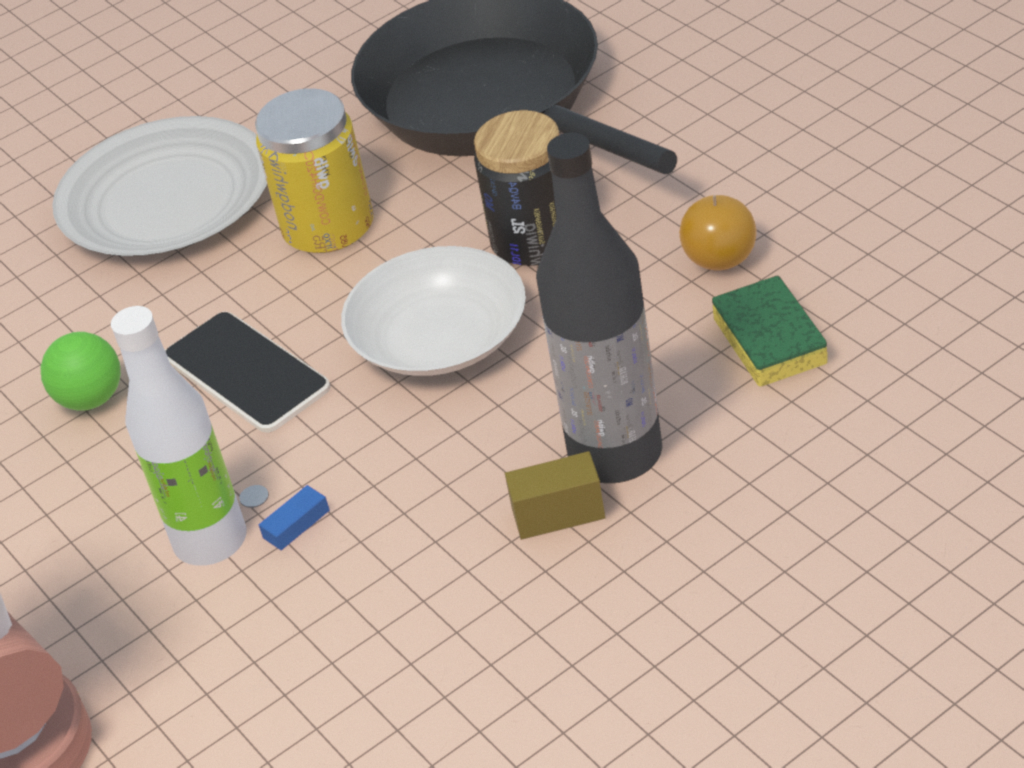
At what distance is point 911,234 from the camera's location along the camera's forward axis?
178.0cm

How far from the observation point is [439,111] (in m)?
2.003

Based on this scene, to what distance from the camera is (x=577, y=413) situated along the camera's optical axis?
1.573 m

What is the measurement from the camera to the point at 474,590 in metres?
1.556

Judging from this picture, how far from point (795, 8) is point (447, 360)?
0.576m

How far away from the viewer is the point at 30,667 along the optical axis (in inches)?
55.50

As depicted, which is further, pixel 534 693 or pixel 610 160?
pixel 610 160

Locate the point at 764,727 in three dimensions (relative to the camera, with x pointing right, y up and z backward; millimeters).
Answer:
(174, -237, -1428)

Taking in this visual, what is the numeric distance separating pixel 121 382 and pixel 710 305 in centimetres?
51.0

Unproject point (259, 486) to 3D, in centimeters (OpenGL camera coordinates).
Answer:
(-20.3, -8.2, -166.6)

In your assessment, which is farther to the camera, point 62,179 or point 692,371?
point 62,179

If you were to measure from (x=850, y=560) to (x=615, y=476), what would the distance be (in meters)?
0.198

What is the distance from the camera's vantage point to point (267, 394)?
5.695 ft

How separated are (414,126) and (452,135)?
93 mm

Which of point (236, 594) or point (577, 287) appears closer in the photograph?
point (577, 287)

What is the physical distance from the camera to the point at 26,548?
5.433 ft

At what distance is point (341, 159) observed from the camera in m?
1.815

